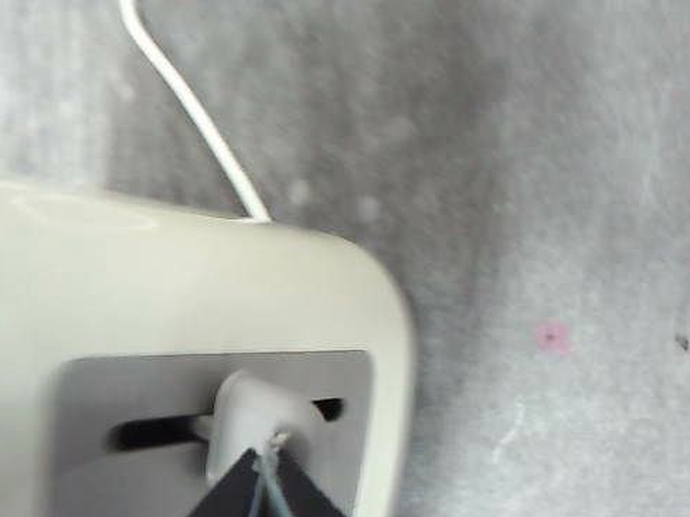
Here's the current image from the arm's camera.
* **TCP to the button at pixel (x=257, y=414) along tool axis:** 1.1 centimeters.
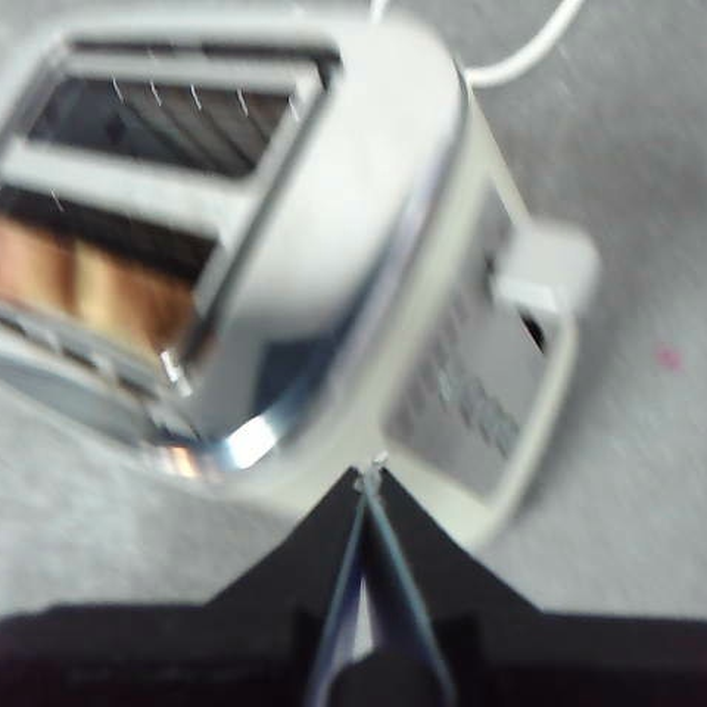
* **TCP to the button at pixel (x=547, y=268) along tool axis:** 8.0 centimeters.
